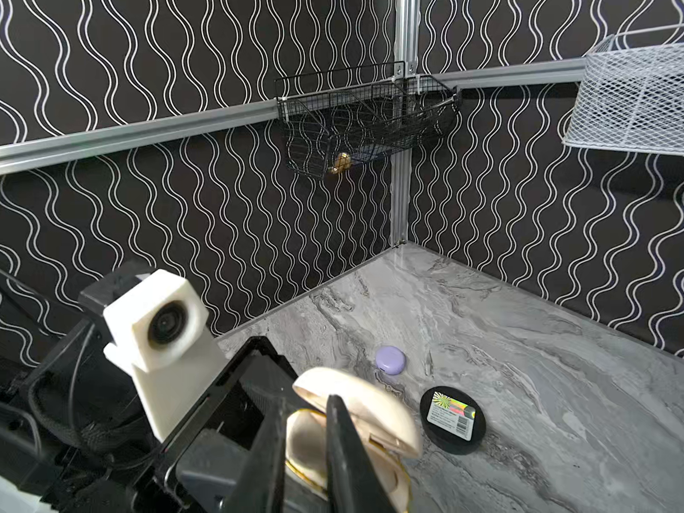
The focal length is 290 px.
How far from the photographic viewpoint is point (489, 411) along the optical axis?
451 millimetres

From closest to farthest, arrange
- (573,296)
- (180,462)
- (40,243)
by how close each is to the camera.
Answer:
(180,462), (40,243), (573,296)

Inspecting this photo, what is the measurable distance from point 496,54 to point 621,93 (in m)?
0.273

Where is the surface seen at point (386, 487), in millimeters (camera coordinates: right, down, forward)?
(9, 45, 63)

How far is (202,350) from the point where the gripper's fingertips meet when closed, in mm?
90

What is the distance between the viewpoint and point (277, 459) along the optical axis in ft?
0.225

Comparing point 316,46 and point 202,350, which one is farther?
point 316,46

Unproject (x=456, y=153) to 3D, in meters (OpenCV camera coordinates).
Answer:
(0.268, -0.232, 0.720)

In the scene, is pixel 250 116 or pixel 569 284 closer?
pixel 250 116

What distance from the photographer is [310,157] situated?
632 millimetres

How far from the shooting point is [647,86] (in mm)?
375

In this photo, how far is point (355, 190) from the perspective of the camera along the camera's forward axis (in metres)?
0.770

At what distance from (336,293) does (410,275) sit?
0.191m

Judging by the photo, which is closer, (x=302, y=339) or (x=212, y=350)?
(x=212, y=350)

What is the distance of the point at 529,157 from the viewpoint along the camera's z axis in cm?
61.6

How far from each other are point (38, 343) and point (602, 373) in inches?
35.54

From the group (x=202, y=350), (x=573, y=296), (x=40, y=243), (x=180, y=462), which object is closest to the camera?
(x=180, y=462)

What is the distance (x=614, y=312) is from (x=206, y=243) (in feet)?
2.585

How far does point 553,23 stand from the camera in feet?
1.712

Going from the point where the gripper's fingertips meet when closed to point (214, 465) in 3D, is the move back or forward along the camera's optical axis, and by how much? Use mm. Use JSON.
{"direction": "forward", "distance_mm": 26}

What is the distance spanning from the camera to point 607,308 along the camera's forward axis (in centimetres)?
61.0

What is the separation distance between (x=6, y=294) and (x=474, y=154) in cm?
90.1

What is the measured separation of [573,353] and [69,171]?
84.4 cm

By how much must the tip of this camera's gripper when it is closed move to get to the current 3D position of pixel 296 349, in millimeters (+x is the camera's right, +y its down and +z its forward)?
(-81, 120, 459)

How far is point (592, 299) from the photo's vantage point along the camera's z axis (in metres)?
0.621

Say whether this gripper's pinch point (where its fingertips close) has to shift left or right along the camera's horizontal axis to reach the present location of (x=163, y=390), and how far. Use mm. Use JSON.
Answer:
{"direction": "left", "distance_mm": 78}

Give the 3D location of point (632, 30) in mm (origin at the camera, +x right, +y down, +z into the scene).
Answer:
(405, -297, 452)
